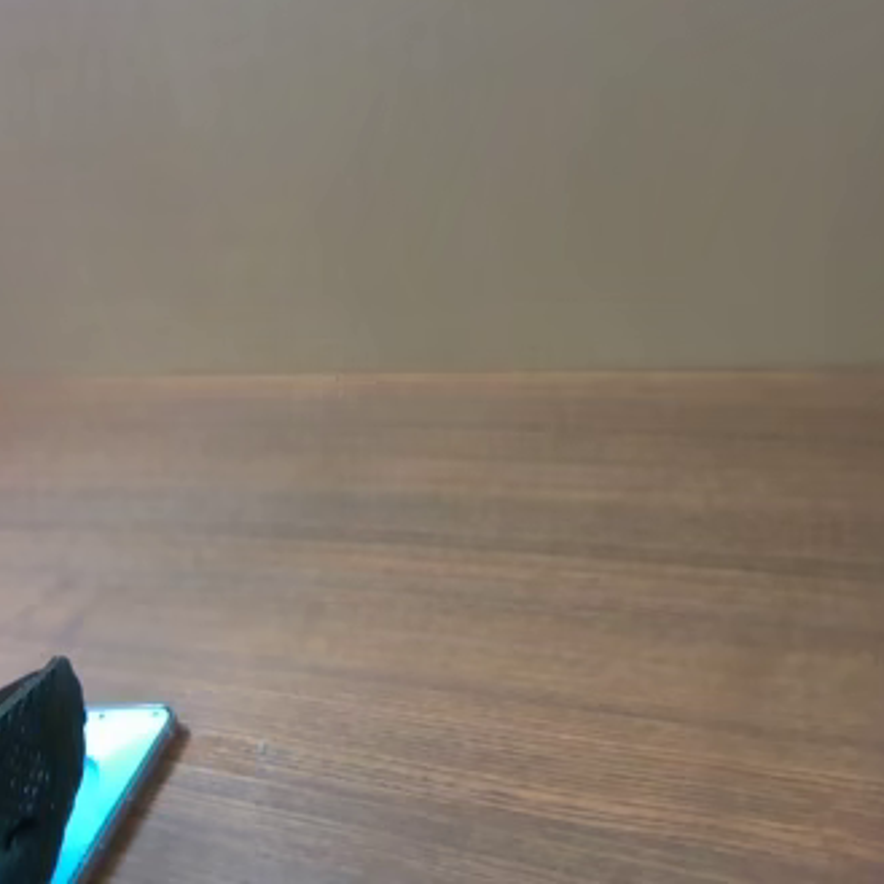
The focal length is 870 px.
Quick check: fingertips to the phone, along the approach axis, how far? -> 19.4 cm.
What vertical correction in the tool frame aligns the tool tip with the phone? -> 20.1 cm down.
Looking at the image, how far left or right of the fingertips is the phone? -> 15.6 cm to the left.
